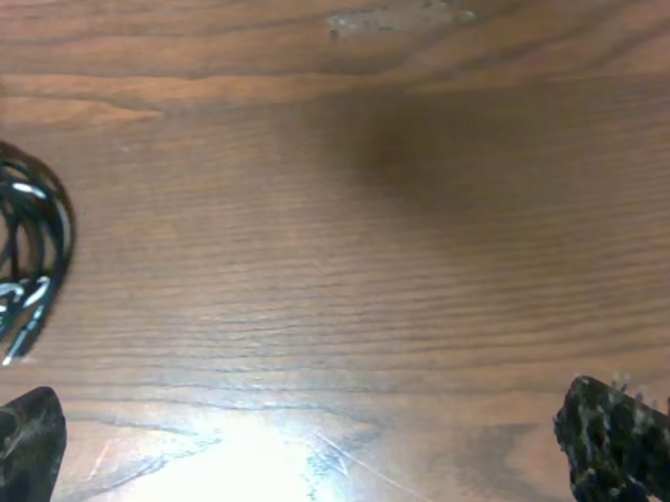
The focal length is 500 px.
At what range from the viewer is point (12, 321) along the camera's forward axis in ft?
0.860

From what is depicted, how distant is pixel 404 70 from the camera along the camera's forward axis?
280 mm

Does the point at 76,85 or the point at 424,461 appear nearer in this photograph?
the point at 424,461

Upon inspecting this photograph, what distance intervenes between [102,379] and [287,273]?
0.119 meters

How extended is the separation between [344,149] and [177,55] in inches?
4.46

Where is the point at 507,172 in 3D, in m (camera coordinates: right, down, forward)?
(0.093, -0.042, 0.274)

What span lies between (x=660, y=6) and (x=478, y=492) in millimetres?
280

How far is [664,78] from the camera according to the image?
0.278m

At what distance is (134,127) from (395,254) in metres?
0.166

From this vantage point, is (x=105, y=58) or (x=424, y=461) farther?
(x=105, y=58)

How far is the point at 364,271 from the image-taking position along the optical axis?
270 mm

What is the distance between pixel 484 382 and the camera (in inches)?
10.39

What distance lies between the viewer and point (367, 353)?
0.872 ft

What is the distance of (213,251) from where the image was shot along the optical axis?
0.272 meters

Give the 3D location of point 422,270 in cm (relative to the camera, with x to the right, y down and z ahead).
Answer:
(4.7, 1.0, 27.0)

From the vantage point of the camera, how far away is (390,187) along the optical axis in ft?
0.900

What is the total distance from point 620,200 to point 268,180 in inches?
7.45

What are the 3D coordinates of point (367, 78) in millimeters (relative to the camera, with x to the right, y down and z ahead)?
(18, -97, 280)

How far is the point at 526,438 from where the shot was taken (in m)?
0.261

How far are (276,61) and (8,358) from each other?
22.7 cm
